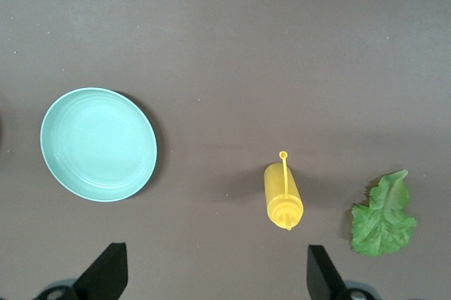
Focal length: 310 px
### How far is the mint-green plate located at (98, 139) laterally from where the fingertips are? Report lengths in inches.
Compared with the fingertips, the mint-green plate located at (98, 139) sits off to the side by 9.1 in to the left.

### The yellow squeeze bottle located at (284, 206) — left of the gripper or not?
Nope.

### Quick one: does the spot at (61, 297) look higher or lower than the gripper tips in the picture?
The spot at (61, 297) is lower in the picture.

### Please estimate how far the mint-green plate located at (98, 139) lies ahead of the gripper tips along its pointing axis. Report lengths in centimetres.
The approach-axis offset between the TCP and the mint-green plate located at (98, 139) is 37.4 cm.

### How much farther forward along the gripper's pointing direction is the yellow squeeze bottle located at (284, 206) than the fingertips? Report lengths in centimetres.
The approach-axis offset between the TCP and the yellow squeeze bottle located at (284, 206) is 22.1 cm.

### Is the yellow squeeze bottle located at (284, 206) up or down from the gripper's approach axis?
For pointing at the yellow squeeze bottle located at (284, 206), the required vertical shift in the tool frame is down.

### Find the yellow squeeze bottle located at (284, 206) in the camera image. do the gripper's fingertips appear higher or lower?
In the camera image, the gripper's fingertips appear lower than the yellow squeeze bottle located at (284, 206).

